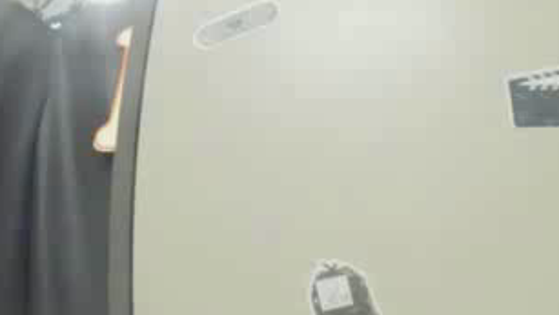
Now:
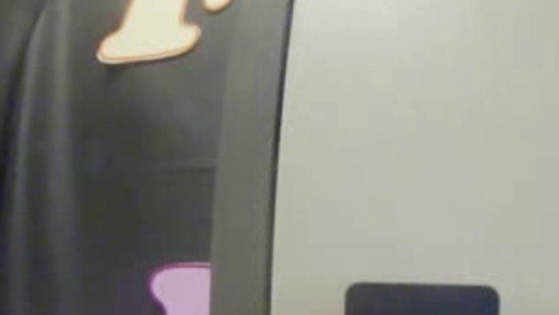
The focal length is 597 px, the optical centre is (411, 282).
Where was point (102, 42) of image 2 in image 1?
[96, 131]
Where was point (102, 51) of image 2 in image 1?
[96, 139]
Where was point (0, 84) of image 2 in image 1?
[19, 169]
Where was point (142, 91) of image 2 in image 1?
hidden
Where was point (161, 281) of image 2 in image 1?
out of view
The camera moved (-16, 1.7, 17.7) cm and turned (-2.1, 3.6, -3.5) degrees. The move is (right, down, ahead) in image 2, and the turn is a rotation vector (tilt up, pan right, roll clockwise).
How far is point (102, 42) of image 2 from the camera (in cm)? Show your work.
Match in image 1: (96, 131)
Lens distortion: too large to triangulate
Estimated depth ≈ 74.0 cm
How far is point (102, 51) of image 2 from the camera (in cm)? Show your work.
Match in image 1: (96, 139)
Lens distortion: too large to triangulate
Estimated depth ≈ 73.9 cm
